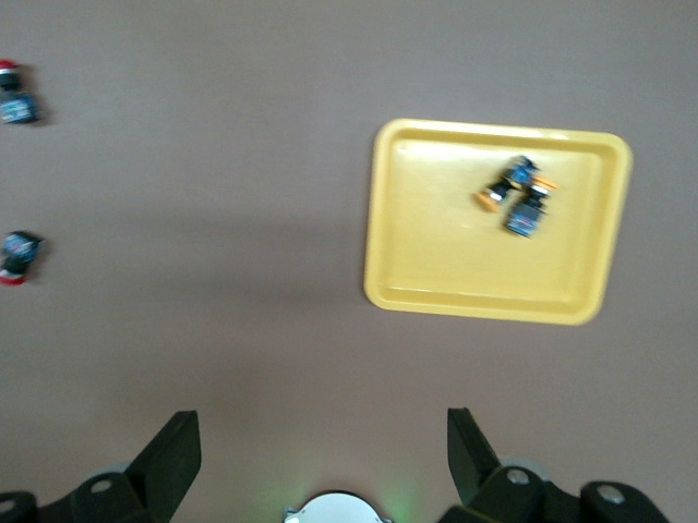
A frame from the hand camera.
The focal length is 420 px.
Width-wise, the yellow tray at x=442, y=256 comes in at 13.4 in.
